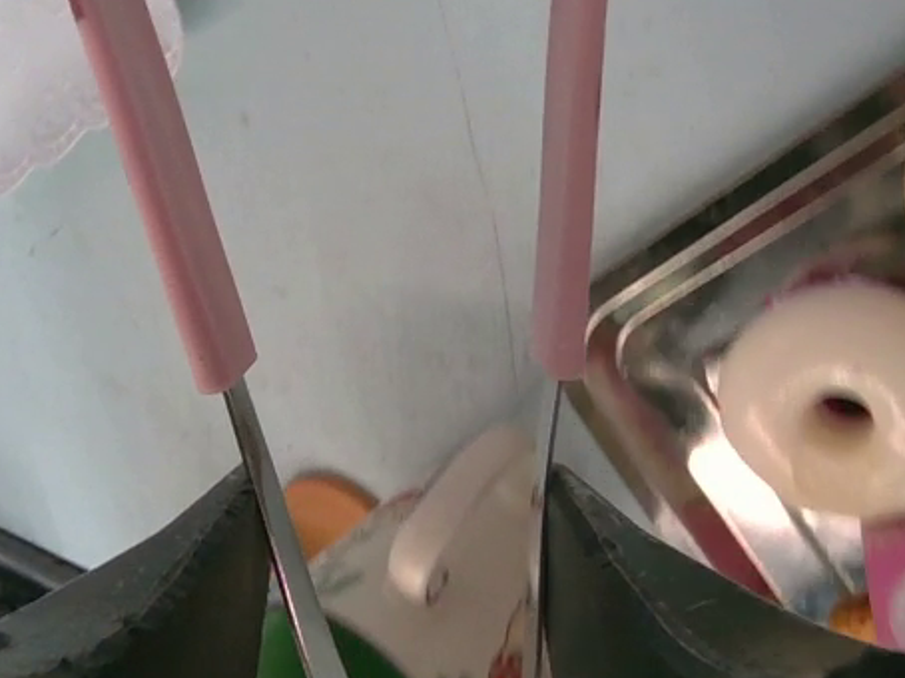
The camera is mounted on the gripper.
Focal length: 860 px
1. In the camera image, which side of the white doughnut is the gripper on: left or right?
Left.
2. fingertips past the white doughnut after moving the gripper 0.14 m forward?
Yes.
